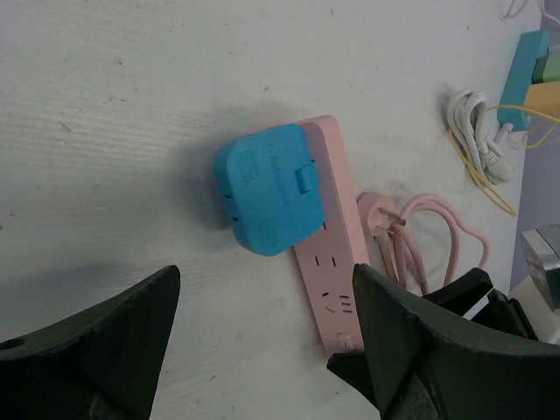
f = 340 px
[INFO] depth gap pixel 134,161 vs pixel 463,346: 10.9 cm
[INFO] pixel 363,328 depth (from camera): 12.9 cm
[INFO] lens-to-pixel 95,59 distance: 15.5 cm
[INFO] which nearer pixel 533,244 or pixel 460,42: pixel 533,244
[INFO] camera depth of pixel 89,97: 15.5 cm
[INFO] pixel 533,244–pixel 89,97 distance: 26.1 cm
